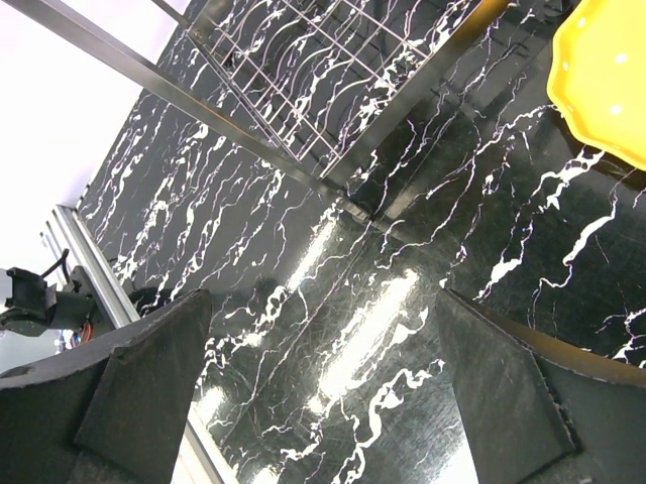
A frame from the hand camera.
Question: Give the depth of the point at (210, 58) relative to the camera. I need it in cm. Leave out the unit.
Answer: 62.9

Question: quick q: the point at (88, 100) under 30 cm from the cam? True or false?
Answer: False

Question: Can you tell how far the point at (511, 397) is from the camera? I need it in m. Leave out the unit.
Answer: 0.090

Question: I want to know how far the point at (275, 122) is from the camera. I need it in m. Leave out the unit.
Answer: 0.531

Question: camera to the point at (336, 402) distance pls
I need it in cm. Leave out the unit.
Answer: 39.7

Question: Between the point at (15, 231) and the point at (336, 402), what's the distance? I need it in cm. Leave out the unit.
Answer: 82.2

